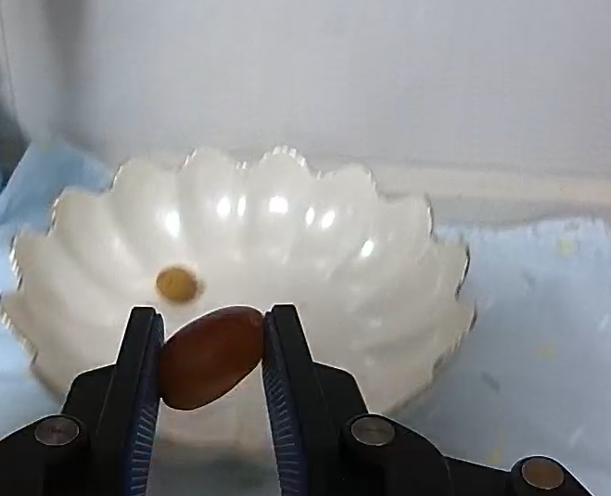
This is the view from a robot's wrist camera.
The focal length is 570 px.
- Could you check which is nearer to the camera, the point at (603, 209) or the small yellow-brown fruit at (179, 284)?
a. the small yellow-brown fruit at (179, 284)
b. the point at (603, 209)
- a
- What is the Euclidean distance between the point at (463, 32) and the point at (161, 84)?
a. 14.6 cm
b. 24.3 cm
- b
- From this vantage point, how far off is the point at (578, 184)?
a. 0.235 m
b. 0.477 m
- b
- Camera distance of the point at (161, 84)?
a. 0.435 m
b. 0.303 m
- a
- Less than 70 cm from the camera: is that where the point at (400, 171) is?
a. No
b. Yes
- b
